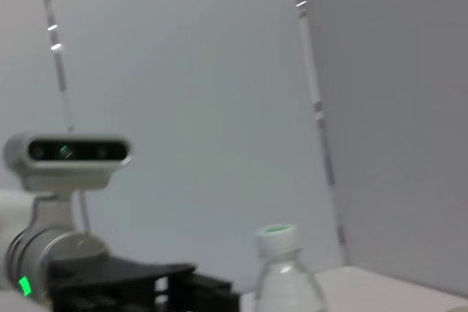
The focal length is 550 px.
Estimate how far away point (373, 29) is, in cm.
75.3
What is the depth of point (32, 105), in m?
0.803
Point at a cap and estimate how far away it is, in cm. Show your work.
Pixel: (277, 239)
Opposite edges: (258, 243), (296, 236)
Size in pixels = √((296 − 258)² + (243 − 236)²) = 39 px
Real size ≈ 2.9 cm
Depth = focal length × real size / size in pixels = 550 × 2.9 / 39 = 40.9 cm
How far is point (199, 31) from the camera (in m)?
0.869
